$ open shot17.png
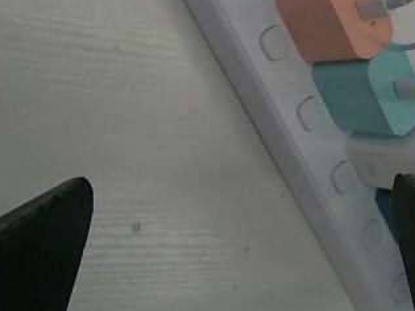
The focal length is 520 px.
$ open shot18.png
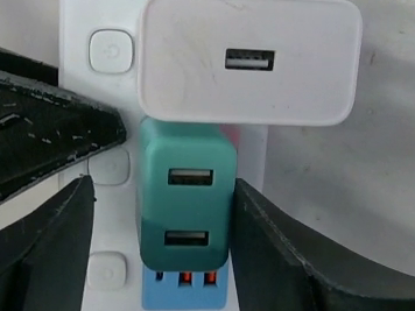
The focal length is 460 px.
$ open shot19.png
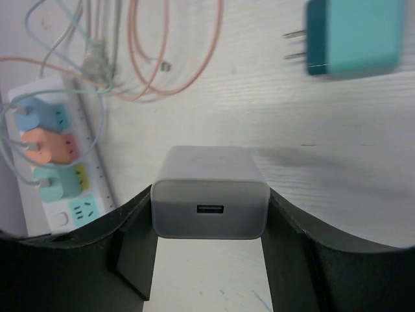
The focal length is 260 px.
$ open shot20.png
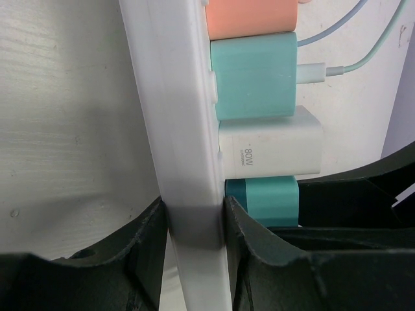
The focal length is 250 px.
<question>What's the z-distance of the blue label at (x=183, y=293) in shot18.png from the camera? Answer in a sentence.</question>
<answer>The distance between the lens and the blue label at (x=183, y=293) in shot18.png is 16.4 cm.</answer>
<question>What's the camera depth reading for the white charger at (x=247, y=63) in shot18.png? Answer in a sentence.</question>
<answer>The z-distance from the camera to the white charger at (x=247, y=63) in shot18.png is 11.3 cm.</answer>
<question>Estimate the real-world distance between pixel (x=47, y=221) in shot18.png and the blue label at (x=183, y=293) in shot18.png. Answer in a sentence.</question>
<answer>The 3D distance between pixel (x=47, y=221) in shot18.png and the blue label at (x=183, y=293) in shot18.png comes to 7.7 cm.</answer>
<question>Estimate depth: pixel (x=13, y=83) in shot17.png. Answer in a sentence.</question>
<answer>Seen from the camera, pixel (x=13, y=83) in shot17.png lies at a depth of 22.6 cm.</answer>
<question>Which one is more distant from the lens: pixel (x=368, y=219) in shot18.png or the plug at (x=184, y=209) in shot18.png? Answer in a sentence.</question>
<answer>Ranking pixel (x=368, y=219) in shot18.png and the plug at (x=184, y=209) in shot18.png by depth, the farther comes out as pixel (x=368, y=219) in shot18.png.</answer>
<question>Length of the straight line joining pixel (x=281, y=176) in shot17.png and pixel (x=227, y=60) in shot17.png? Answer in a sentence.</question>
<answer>Going straight from pixel (x=281, y=176) in shot17.png to pixel (x=227, y=60) in shot17.png covers 7.7 cm.</answer>
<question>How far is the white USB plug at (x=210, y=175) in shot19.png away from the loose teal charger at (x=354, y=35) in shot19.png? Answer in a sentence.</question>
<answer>Going straight from the white USB plug at (x=210, y=175) in shot19.png to the loose teal charger at (x=354, y=35) in shot19.png covers 9.9 cm.</answer>
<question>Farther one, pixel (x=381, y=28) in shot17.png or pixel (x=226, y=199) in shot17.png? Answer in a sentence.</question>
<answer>In terms of distance to the camera, between pixel (x=381, y=28) in shot17.png and pixel (x=226, y=199) in shot17.png the larger belongs to pixel (x=226, y=199) in shot17.png.</answer>
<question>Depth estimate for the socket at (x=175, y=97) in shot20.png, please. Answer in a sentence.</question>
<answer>The picture puts the socket at (x=175, y=97) in shot20.png at a depth of 10.9 cm.</answer>
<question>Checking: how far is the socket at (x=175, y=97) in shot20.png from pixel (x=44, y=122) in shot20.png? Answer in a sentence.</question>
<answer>In the real scene, the socket at (x=175, y=97) in shot20.png and pixel (x=44, y=122) in shot20.png are separated by 7.1 cm, point to point.</answer>
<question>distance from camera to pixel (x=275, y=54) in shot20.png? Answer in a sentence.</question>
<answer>Relative to the camera, pixel (x=275, y=54) in shot20.png sits at a depth of 12.2 cm.</answer>
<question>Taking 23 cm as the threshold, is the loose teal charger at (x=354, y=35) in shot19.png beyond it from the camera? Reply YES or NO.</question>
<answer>NO</answer>
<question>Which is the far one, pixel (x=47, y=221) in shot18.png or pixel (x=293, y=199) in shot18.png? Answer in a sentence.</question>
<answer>When pixel (x=47, y=221) in shot18.png and pixel (x=293, y=199) in shot18.png are compared by camera distance, the farther is pixel (x=293, y=199) in shot18.png.</answer>
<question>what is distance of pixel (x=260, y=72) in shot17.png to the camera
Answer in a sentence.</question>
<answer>The camera sees pixel (x=260, y=72) in shot17.png at a depth of 24.3 cm.</answer>
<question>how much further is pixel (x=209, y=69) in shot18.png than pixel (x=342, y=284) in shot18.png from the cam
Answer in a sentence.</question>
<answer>Seen from the camera, pixel (x=209, y=69) in shot18.png lies further off than pixel (x=342, y=284) in shot18.png by about 4.6 cm.</answer>
